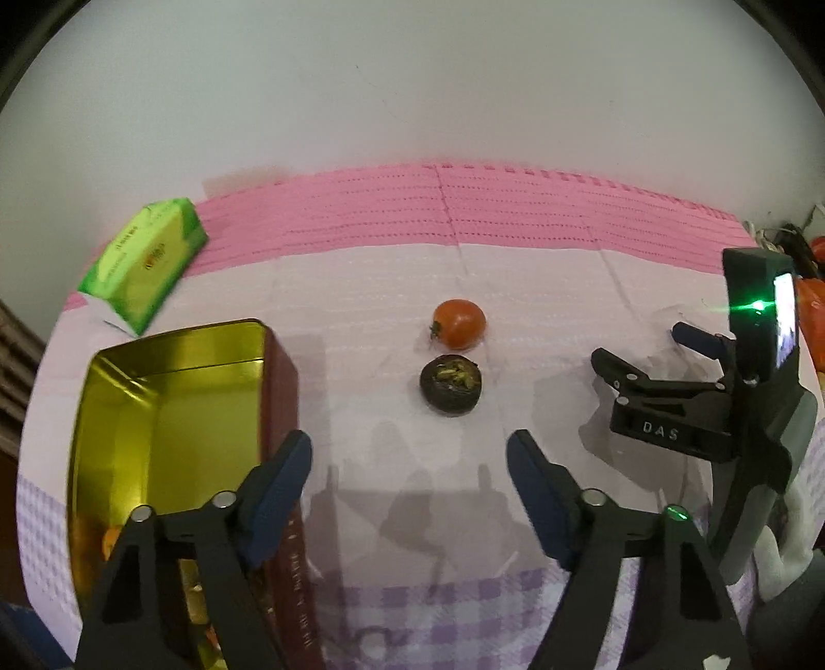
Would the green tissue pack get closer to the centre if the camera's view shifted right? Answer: no
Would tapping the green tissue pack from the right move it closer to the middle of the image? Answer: no
